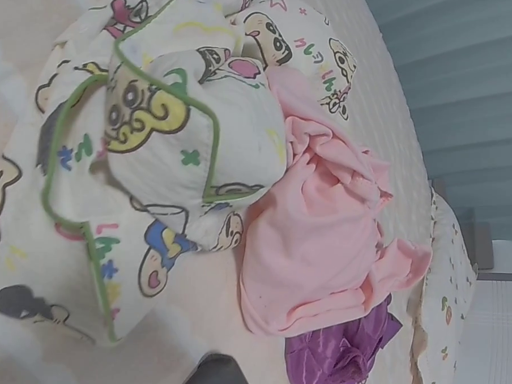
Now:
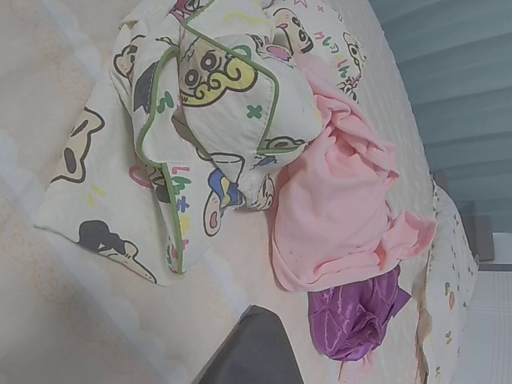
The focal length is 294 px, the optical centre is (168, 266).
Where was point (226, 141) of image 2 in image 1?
[161, 191]
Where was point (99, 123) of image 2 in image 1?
[16, 173]
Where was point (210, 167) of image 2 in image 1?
[147, 219]
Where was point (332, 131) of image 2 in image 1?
[311, 158]
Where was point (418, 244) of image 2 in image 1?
[411, 275]
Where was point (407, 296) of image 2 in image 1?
[398, 324]
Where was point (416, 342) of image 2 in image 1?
[410, 358]
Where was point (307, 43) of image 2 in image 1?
[284, 53]
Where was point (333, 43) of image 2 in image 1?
[317, 51]
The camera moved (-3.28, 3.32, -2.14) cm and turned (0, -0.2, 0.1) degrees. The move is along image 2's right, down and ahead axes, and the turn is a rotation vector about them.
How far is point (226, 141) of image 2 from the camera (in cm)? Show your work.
Same point in image 1: (161, 191)
Lens distortion: too large to triangulate
Depth ≈ 14.3 cm
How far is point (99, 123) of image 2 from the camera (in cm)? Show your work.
Same point in image 1: (16, 173)
Lens distortion: too large to triangulate
Depth ≈ 14.4 cm
